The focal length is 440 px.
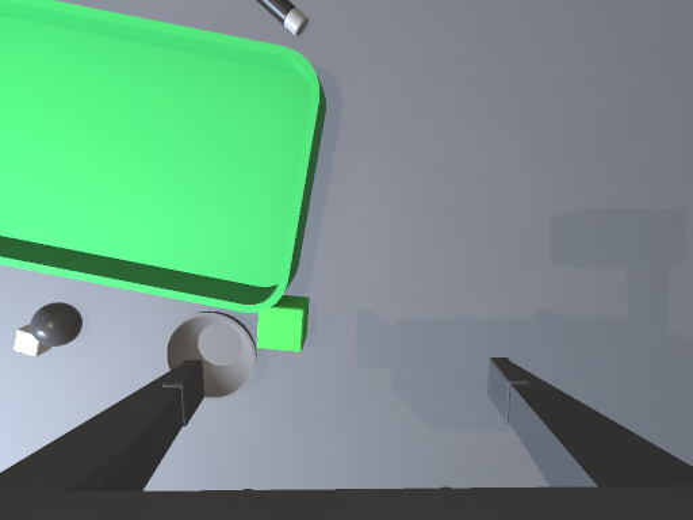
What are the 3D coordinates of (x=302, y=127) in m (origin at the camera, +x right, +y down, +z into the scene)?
(-0.038, -0.113, 0.380)

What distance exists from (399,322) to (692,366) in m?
0.27

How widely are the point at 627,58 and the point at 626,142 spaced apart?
6.7 centimetres

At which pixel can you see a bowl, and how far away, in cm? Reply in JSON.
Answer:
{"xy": [214, 351], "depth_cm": 42.0}

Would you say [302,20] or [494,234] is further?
[494,234]

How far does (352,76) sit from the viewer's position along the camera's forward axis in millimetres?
374

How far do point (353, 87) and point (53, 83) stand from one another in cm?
25.7

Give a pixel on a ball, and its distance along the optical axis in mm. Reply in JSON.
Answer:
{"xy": [56, 324], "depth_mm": 386}

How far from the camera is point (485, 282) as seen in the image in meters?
0.40

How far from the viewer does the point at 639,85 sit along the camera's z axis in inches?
14.46

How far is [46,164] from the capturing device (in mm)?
393

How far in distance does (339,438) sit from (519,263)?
0.24 m

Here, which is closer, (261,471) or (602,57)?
(602,57)

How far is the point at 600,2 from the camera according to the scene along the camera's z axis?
35.7cm

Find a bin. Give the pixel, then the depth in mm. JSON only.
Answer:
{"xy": [154, 155], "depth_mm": 388}

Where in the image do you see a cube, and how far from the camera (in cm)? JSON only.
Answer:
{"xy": [29, 343], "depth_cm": 40.6}

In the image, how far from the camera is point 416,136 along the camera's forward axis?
38.1 centimetres

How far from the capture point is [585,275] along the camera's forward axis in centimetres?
39.8

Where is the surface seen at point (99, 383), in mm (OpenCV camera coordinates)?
(-242, 121, 435)

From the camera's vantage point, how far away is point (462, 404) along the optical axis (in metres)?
0.43

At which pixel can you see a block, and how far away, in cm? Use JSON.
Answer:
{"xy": [284, 324], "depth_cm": 37.6}
